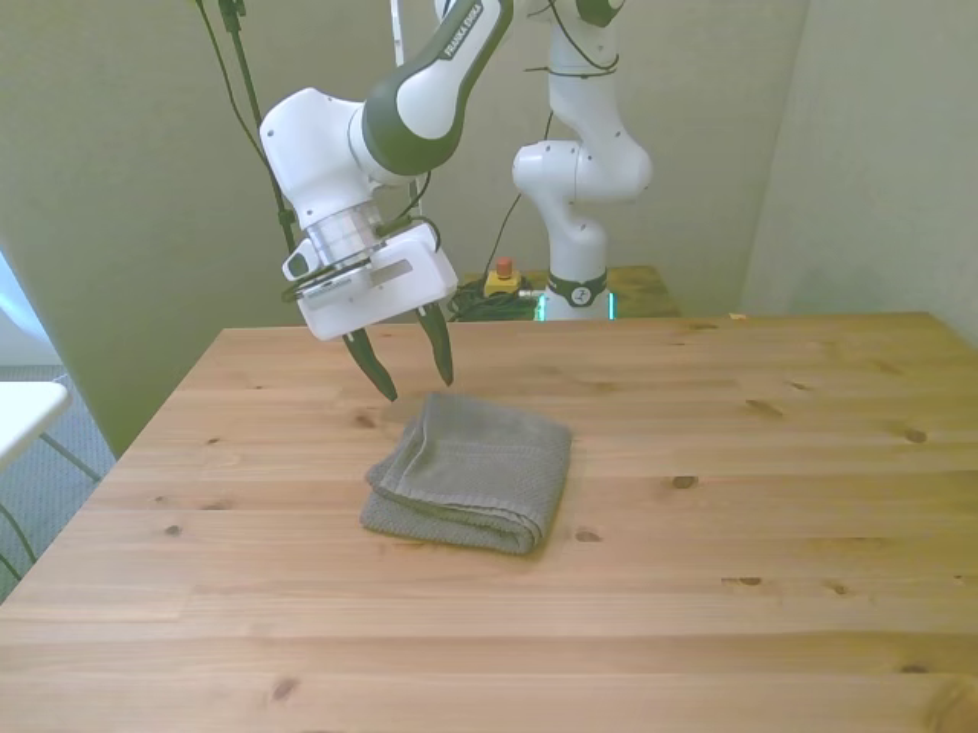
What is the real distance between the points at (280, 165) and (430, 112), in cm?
16.9
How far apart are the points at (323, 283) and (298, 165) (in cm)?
13.3
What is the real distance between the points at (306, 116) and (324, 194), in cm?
7.8
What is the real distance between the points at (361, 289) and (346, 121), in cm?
18.3
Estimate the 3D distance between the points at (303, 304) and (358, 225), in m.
0.133
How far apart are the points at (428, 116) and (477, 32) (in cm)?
12.9
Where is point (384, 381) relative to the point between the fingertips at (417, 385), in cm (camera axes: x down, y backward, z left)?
-0.5, -0.9, 4.2
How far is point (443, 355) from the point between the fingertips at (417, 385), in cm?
5.9
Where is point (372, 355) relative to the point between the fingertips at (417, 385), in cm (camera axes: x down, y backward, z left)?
-3.7, -0.1, 5.6
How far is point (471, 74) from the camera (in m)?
0.624
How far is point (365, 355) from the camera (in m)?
0.727
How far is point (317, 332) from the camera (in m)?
0.729
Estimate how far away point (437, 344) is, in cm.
68.7
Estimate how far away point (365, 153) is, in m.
0.631
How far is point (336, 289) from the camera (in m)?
0.697
